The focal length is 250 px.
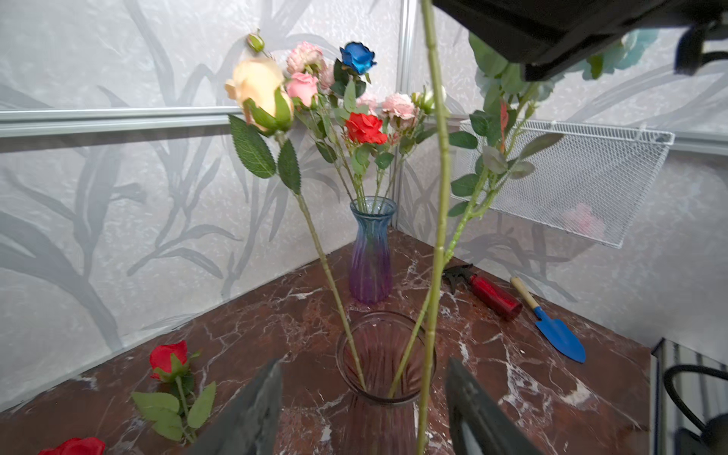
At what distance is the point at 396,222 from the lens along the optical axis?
98.9cm

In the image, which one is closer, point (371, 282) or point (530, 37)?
point (530, 37)

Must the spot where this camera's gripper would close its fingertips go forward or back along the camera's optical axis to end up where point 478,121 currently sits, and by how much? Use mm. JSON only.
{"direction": "forward", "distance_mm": 194}

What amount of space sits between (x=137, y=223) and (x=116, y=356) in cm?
24.7

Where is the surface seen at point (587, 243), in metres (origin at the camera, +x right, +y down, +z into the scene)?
(0.517, 0.036, 0.586)

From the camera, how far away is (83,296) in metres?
0.451

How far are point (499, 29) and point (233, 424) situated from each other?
0.155m

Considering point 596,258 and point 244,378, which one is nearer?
point 244,378

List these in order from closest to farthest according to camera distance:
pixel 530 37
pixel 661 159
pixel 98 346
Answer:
pixel 530 37 < pixel 661 159 < pixel 98 346

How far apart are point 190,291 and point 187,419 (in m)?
0.260

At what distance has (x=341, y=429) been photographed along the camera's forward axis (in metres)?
0.381

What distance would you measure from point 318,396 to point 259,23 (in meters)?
0.658

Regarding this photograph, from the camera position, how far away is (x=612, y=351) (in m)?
0.505

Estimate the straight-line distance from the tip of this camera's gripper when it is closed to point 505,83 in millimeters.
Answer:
271

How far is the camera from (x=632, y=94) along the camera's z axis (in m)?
0.475

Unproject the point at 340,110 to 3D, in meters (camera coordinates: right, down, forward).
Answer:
(-0.044, -0.216, 0.508)

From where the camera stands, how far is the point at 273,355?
1.588ft

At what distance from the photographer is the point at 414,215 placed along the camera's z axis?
3.035 feet

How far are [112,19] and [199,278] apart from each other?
1.454 ft

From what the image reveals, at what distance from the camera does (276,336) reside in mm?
523

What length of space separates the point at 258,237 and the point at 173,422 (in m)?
0.369

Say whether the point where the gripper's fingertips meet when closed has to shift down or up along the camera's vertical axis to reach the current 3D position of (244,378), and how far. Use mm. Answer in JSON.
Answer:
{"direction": "down", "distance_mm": 198}

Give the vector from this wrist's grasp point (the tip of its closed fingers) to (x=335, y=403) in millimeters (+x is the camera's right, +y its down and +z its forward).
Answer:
(-43, 216, 319)

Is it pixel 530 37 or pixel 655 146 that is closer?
pixel 530 37

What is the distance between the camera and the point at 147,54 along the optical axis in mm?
413

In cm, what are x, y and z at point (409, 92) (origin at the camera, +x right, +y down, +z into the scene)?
(14.8, -39.4, 80.2)

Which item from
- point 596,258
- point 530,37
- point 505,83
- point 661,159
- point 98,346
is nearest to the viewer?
point 530,37
